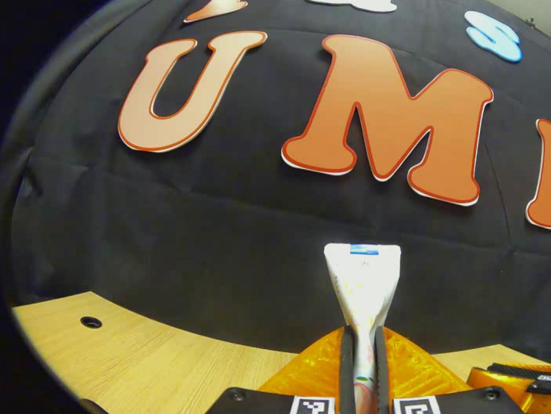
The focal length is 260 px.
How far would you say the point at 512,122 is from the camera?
0.36 meters

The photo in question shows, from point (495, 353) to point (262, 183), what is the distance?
0.77 m

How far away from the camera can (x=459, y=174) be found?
37.9 centimetres

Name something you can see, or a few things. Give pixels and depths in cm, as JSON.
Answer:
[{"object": "toothpaste tube", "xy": [363, 285], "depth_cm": 12.8}]

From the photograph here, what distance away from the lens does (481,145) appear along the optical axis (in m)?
0.38

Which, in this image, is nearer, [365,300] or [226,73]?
[365,300]

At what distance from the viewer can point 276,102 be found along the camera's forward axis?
41.9 centimetres

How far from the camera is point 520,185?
36.6cm

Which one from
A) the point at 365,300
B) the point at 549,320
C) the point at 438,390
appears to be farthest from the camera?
the point at 549,320

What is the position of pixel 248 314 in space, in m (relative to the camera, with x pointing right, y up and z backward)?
(-0.064, -0.224, -0.438)

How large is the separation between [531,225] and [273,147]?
62.4 cm

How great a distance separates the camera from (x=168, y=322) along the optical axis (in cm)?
46.1

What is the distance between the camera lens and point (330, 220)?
415mm

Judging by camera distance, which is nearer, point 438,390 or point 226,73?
point 438,390

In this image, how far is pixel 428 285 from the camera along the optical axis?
1.327ft

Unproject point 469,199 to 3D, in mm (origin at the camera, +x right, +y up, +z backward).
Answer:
(372, 23, -380)

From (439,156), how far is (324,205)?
0.24 metres

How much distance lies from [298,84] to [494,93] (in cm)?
45.9
